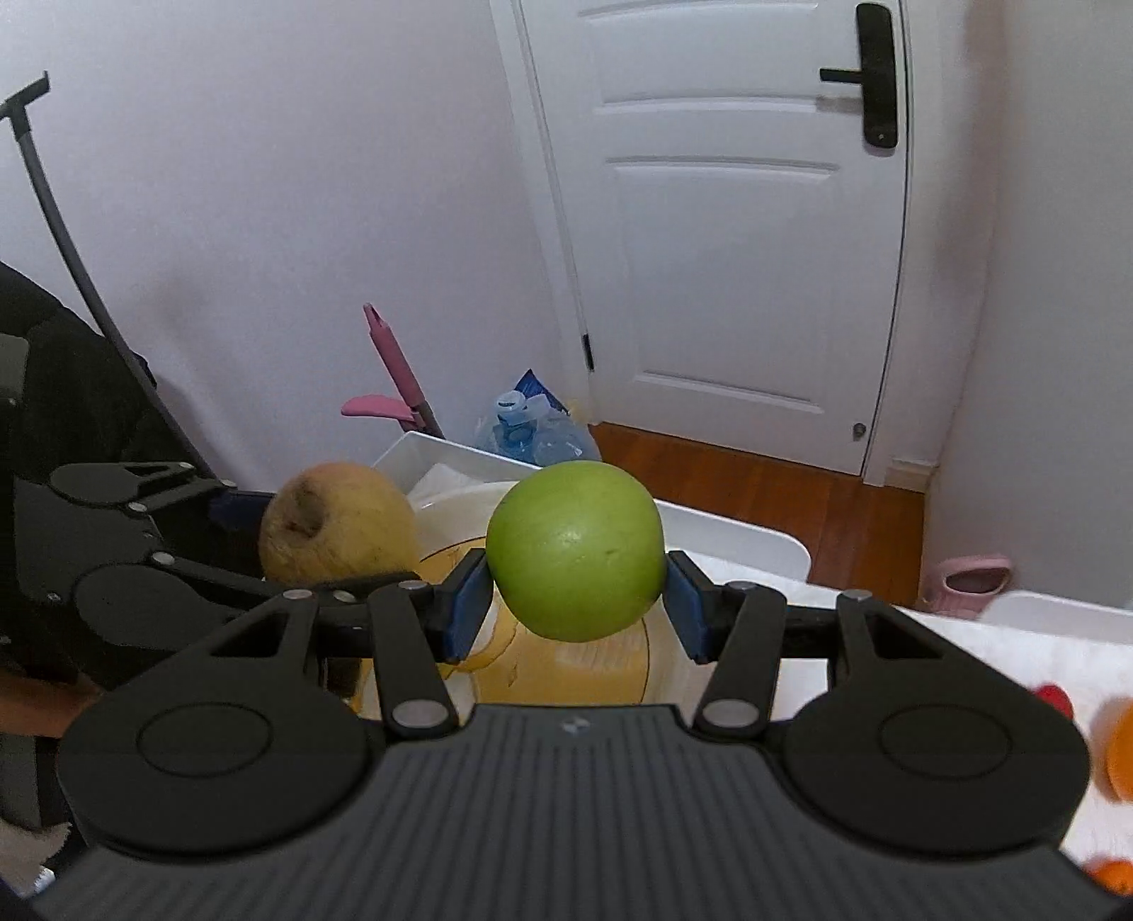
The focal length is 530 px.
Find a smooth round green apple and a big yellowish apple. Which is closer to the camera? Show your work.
Smooth round green apple: at (576, 542), depth ~ 12.0 cm
Big yellowish apple: at (340, 519), depth ~ 18.4 cm
Comparison: 12.0 < 18.4
Closer: smooth round green apple
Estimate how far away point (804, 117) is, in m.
0.756
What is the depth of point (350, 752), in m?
0.047
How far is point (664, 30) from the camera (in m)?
0.759
